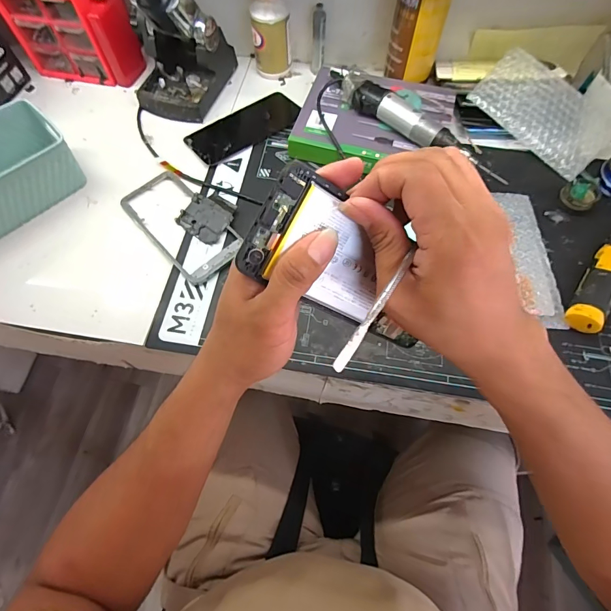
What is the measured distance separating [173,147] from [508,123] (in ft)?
1.422

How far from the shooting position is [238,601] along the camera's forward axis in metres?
0.308

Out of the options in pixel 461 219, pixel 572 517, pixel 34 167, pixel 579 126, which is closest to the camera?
pixel 461 219

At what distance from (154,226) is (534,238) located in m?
0.440

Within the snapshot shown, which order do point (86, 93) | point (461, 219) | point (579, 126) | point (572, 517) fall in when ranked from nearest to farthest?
point (461, 219) → point (572, 517) → point (579, 126) → point (86, 93)

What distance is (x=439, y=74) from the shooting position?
1.654 feet

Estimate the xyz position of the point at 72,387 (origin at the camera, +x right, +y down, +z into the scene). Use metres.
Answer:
(-0.695, 0.243, 1.161)

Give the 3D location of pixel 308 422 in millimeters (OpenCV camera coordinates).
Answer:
(6, 207, 692)

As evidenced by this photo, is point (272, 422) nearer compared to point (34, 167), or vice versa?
point (34, 167)

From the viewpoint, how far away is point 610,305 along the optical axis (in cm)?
37.7

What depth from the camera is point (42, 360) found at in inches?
45.18

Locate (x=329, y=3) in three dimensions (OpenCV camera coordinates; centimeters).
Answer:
(3.3, -40.5, 50.0)

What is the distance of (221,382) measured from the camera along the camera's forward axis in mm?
257

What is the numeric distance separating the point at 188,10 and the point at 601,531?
2.095ft

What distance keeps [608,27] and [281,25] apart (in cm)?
40.5

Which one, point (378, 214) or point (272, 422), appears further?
point (272, 422)

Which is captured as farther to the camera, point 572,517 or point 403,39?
point 403,39

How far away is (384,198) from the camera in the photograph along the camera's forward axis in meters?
0.219

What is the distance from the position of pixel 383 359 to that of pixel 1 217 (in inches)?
17.85

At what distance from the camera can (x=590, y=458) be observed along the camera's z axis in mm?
238

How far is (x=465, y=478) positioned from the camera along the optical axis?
0.554 metres

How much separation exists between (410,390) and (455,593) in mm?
270

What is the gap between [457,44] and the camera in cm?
51.3
